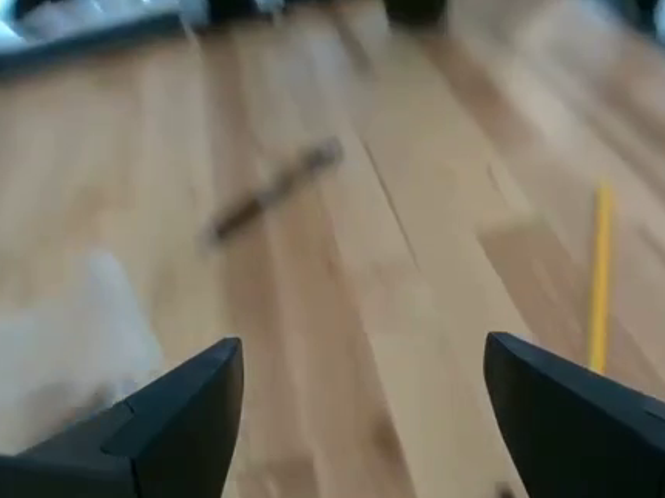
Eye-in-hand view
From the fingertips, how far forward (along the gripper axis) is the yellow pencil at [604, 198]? Approx. 23.0 cm.
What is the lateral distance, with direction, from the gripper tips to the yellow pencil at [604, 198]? For the yellow pencil at [604, 198]: 18.1 cm right.
